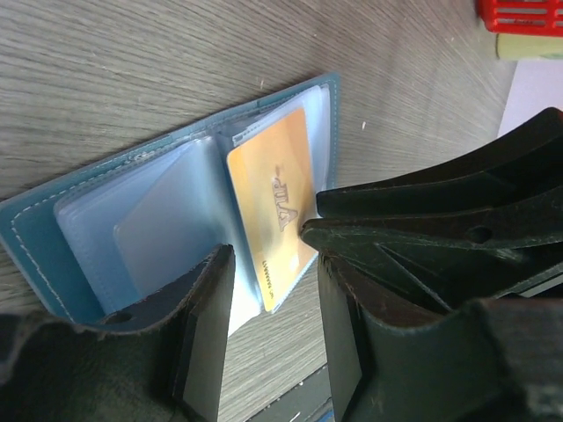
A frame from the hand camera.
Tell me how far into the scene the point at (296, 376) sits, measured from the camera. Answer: The camera is separated from the point at (296, 376) by 24.8 cm.
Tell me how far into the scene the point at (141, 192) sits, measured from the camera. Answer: The camera is separated from the point at (141, 192) by 11.5 cm.
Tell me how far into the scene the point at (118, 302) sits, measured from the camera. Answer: The camera is separated from the point at (118, 302) by 11.8 cm.
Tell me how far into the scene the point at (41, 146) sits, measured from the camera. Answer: The camera is separated from the point at (41, 146) by 9.6 cm.
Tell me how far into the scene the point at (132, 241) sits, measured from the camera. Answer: The camera is separated from the point at (132, 241) by 11.6 cm.
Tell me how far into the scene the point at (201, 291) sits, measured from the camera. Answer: The camera is separated from the point at (201, 291) by 9.2 cm.
